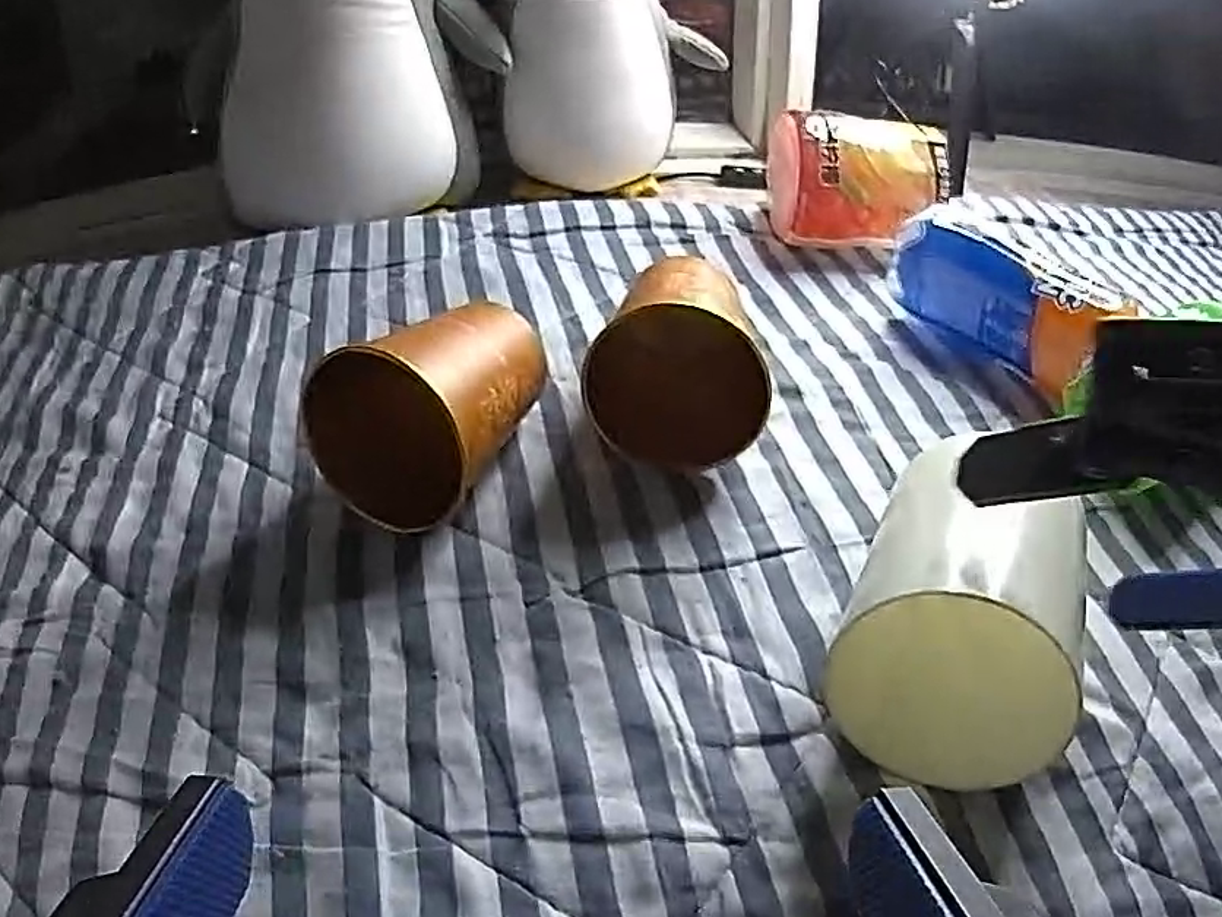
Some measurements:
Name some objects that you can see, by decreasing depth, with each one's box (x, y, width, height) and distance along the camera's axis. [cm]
1. red snack canister: [767, 110, 185, 139], 45.6 cm
2. blue plastic package: [895, 214, 242, 193], 39.2 cm
3. brown cup: [301, 303, 244, 229], 35.2 cm
4. brown cup: [582, 256, 190, 216], 34.4 cm
5. white cup: [823, 436, 263, 355], 21.6 cm

